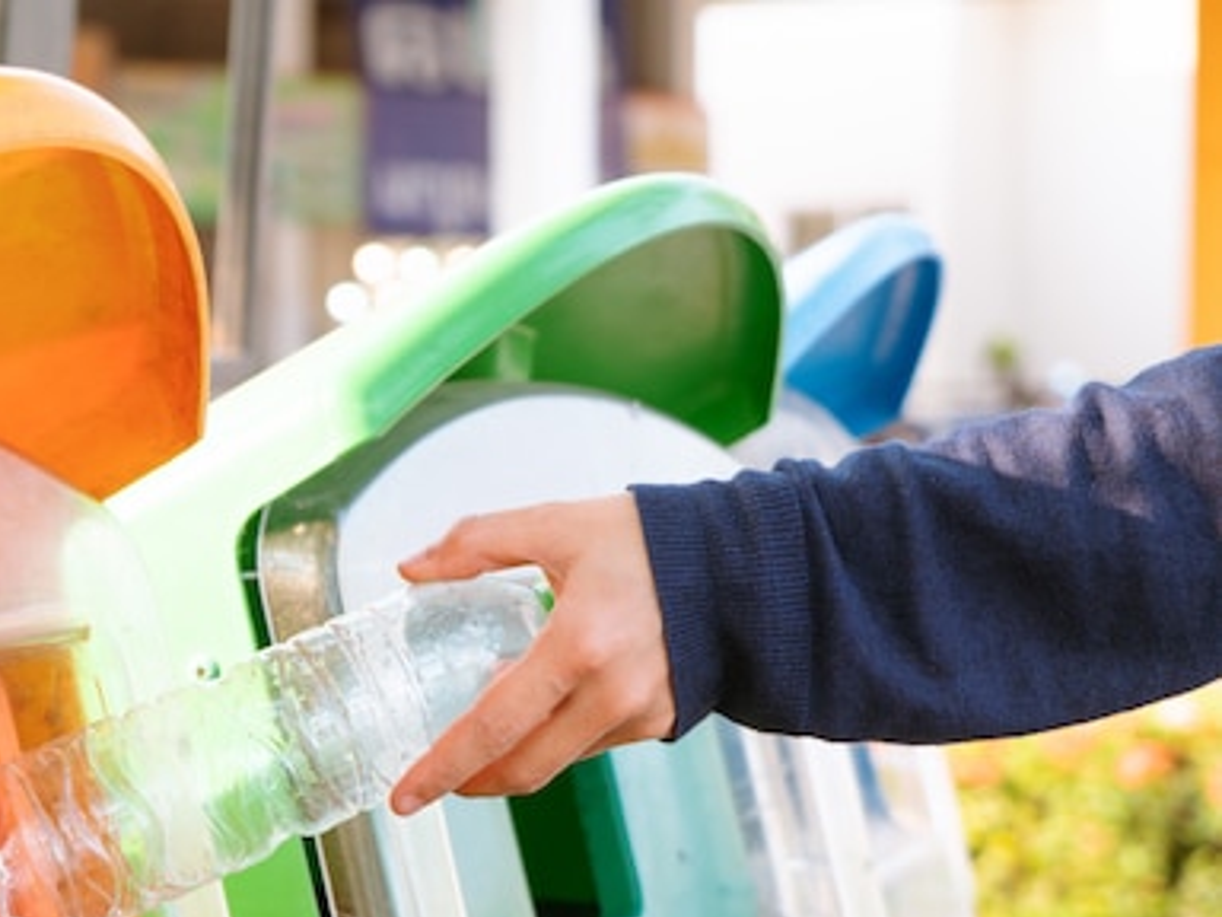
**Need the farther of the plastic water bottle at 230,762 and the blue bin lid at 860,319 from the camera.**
the blue bin lid

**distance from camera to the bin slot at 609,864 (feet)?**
5.3 feet

